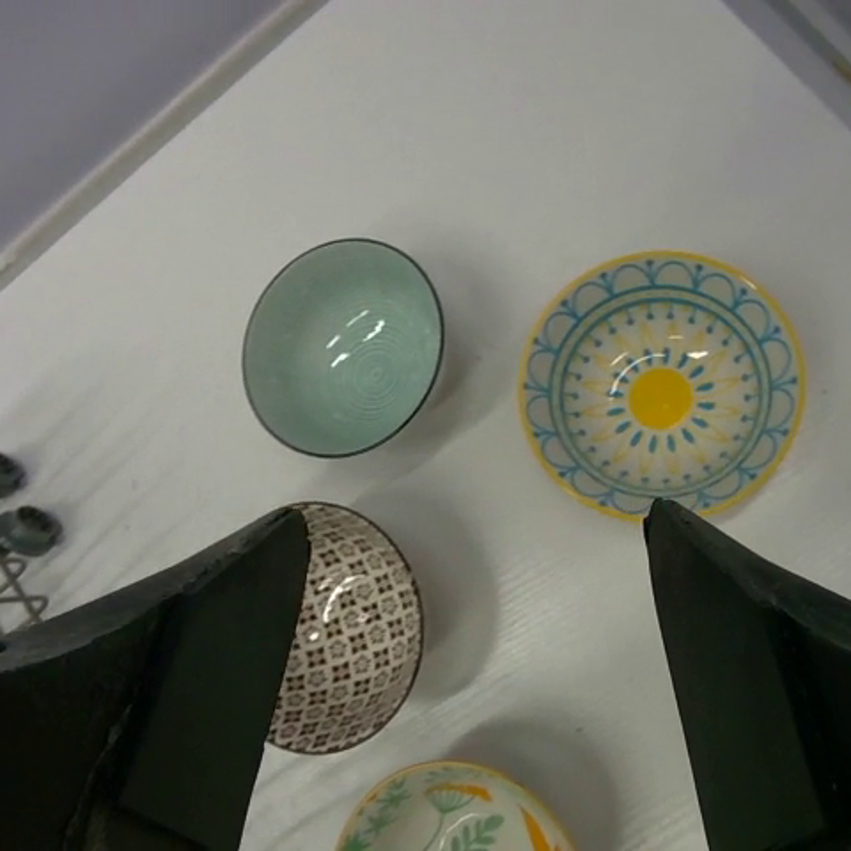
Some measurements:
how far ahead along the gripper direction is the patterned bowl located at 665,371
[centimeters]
16.6cm forward.

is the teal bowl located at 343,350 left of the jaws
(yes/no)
yes

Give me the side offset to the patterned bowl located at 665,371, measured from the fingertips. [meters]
0.088m right, approximately.

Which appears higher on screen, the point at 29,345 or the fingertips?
The point at 29,345 is higher in the image.

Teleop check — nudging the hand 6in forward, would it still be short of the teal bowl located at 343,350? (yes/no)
yes

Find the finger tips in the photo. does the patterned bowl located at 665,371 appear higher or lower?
The patterned bowl located at 665,371 is higher in the photo.

